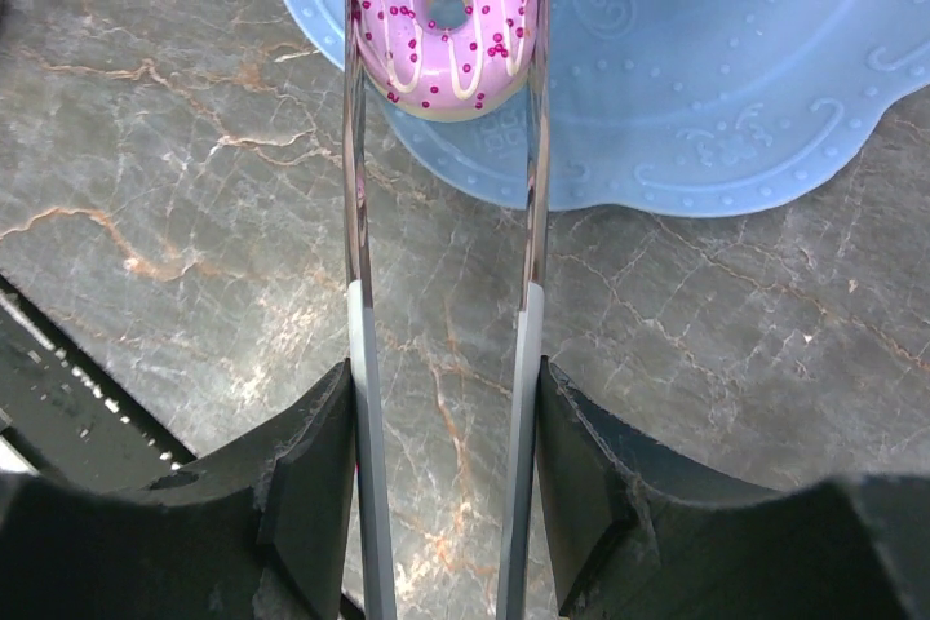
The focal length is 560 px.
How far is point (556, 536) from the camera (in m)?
0.113
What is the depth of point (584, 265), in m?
0.211
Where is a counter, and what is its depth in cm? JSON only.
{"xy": [685, 363], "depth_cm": 20.7}
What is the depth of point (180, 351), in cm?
23.2
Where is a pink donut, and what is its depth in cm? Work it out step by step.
Pixel: (446, 44)
Opposite edges: (363, 61), (530, 61)
Size in the image = 530 - 363 = 167 px
Real size ≈ 5.3 cm
Distance from the camera = focal length · real size / size in the image = 560 · 5.3 / 167 = 17.8 cm
